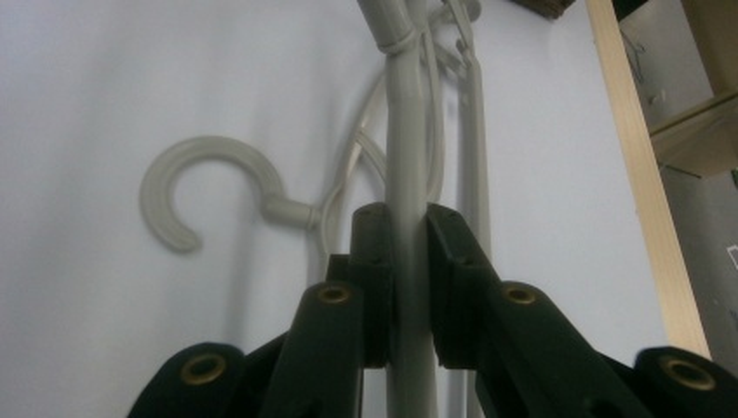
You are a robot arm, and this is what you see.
The range from the camera to the spot at 632,321 is two hundred eighty-seven millimetres.
Of the spot at 143,310 and the spot at 441,401, the one with the larger depth is the spot at 441,401.
The spot at 260,209 sits one hundred ninety-seven millimetres from the camera.
Relative to the camera, the spot at 392,249 sits at a depth of ninety-three millimetres.
The 3D distance between the spot at 632,321 and the spot at 441,401 comes to one hundred eighty-five millimetres.
Between the spot at 260,209 and the spot at 54,305, the distance is ninety-two millimetres.
The distance between the camera and the spot at 54,305 comes out to one hundred fifty millimetres.
